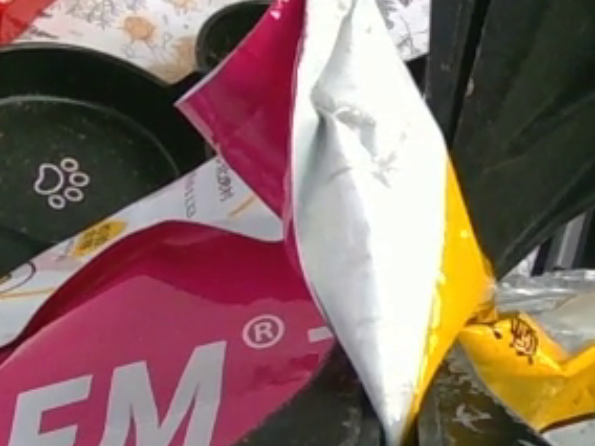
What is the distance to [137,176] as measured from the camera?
17.85 inches

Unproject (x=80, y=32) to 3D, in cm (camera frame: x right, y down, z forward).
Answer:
(-12.5, -11.2, 54.7)

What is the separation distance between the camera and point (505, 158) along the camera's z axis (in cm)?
17.0

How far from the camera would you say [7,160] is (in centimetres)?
43.4

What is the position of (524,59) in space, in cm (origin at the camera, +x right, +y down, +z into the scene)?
(4.1, -2.9, 15.8)

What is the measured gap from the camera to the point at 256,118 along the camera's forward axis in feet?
0.44

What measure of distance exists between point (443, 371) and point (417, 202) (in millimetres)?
22

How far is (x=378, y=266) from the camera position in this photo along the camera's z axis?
3.96 inches

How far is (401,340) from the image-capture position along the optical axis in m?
0.10

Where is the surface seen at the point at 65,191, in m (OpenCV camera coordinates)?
(-0.105, -0.015, 0.433)

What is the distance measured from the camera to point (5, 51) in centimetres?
44.0

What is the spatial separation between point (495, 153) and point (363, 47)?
2.29 inches

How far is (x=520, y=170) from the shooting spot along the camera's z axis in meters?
0.17

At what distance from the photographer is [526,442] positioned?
3.46 inches
